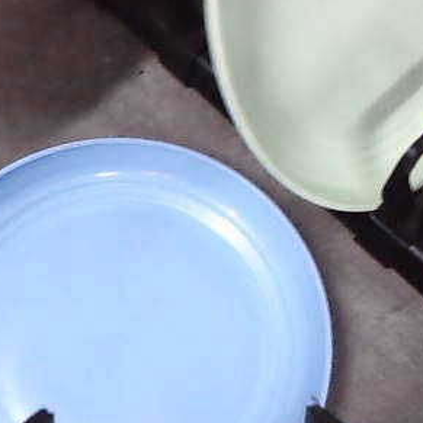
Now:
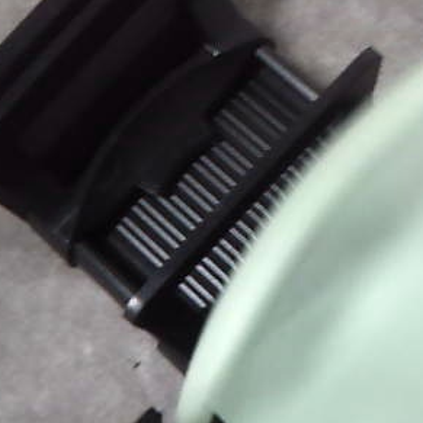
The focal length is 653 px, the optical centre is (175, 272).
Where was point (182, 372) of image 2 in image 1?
[174, 75]
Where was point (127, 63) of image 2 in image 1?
out of view
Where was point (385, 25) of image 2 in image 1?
out of view
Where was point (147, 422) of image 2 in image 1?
on the gripper
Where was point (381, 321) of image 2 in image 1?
out of view
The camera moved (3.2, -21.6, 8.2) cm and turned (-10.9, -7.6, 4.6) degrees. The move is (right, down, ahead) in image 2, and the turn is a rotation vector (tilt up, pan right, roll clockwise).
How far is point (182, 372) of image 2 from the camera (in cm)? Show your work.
In image 1: (174, 75)
Lens distortion: small
Without the rotation = (174, 75) rotated by (10.9, 7.6, -4.6) degrees = (242, -76)
Disparity in y = -76 - 372 = -448 px
Pixels from centre = -76 - 272 = -348 px
Depth = (focal length × move down - pixels from centre × move ahead) / disparity = (653 × (-21.6) - (-348) × 8.2) / (-448) = (-14104.8 - (-2853.6)) / (-448) = -11251.2 / (-448) = 25.1 cm
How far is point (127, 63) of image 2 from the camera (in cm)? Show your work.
In image 1: out of view, so can't triangulate
Depth ≈ 22.1 cm
